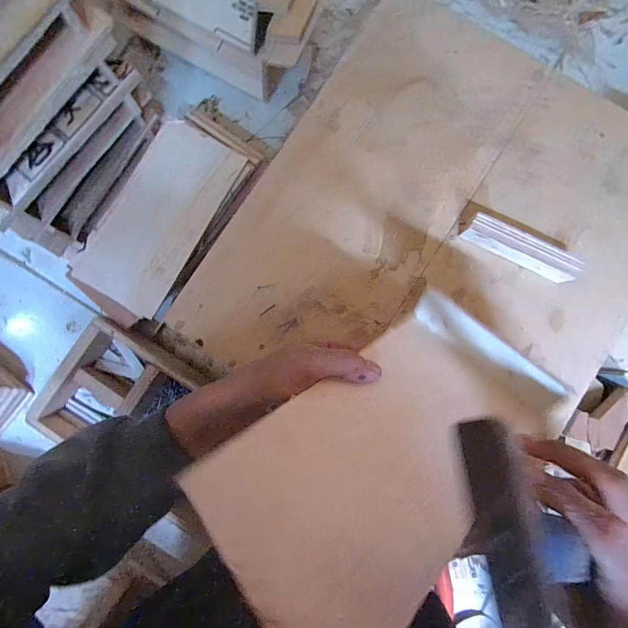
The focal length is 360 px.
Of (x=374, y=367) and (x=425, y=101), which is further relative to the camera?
(x=425, y=101)

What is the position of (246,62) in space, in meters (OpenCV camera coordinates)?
(-0.102, -0.377, 0.534)

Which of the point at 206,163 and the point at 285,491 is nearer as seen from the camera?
the point at 285,491

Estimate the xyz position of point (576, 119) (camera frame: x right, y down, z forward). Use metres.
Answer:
(0.302, -0.223, 0.409)

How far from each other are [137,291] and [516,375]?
16.84 inches

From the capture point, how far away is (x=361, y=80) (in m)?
0.421

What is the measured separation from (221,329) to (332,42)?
50.6 centimetres

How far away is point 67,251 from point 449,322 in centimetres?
51.5

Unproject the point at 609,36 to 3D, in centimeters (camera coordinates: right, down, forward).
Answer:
(47.1, -44.2, 56.7)

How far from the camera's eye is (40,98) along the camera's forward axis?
37.4cm

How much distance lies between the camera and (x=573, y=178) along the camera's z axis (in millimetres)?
404

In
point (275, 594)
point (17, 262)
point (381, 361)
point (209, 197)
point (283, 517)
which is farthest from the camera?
point (17, 262)

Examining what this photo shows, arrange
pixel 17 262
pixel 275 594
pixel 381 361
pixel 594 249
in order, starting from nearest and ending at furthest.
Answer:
pixel 275 594 → pixel 381 361 → pixel 594 249 → pixel 17 262

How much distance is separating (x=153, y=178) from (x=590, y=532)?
52.8 centimetres

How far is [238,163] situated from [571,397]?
482 mm

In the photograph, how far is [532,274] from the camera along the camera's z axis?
39.2cm

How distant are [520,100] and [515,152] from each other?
61 mm

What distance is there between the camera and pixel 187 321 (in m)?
0.397

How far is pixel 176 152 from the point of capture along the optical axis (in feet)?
1.519

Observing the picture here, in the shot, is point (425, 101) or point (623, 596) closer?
point (623, 596)

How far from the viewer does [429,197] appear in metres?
0.405

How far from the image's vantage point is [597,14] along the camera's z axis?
56.8 cm

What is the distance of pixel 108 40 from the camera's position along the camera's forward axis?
38.6 cm
